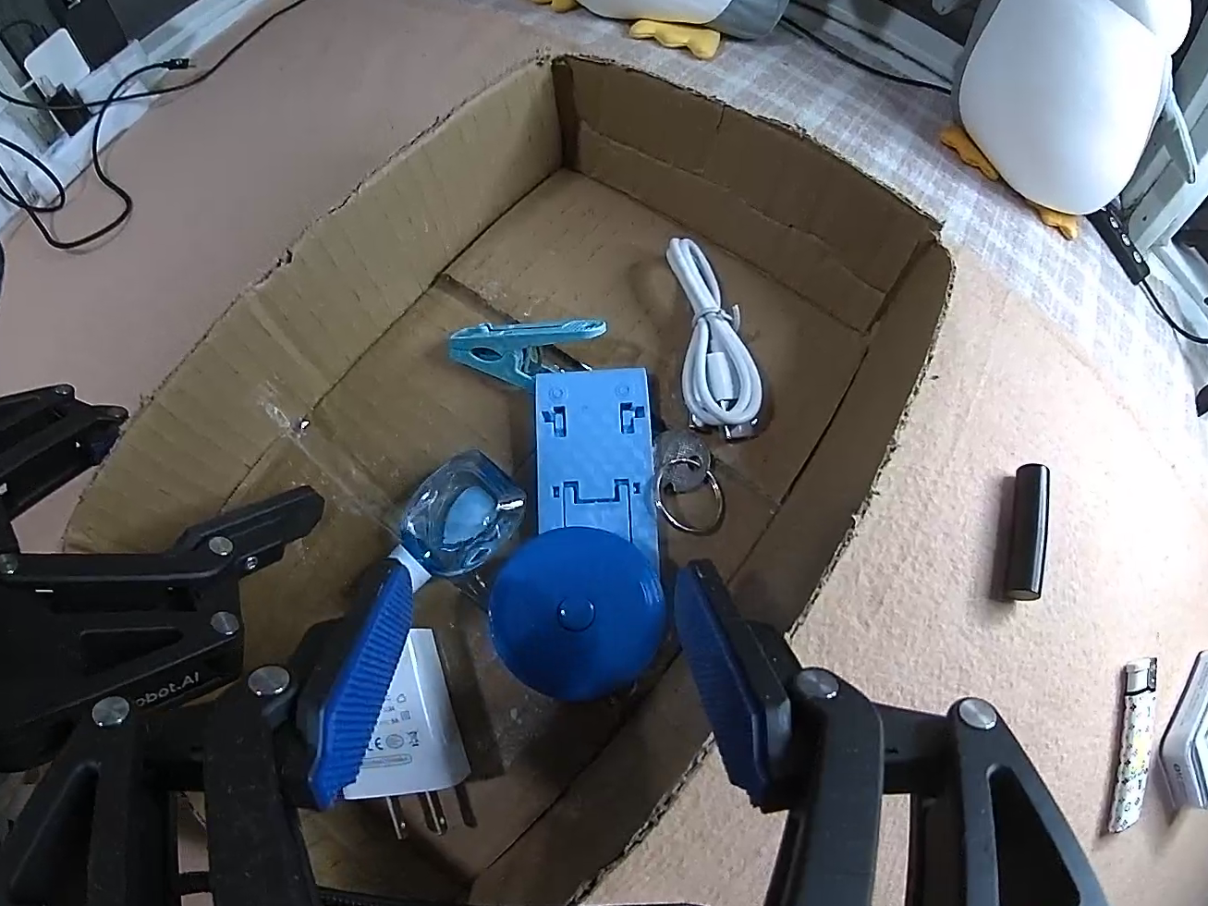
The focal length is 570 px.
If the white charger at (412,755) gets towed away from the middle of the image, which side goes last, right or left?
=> right
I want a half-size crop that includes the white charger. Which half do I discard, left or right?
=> right
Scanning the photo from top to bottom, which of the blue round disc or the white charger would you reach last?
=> the white charger
